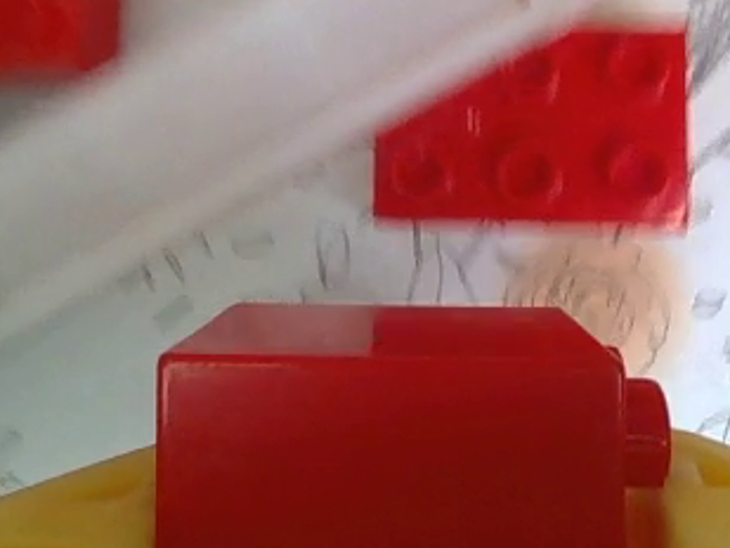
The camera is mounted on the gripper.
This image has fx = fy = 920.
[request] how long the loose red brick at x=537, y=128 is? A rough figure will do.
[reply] I make the loose red brick at x=537, y=128 about 4 cm.
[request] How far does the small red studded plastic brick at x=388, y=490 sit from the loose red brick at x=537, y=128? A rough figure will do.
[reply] 8 cm or so.
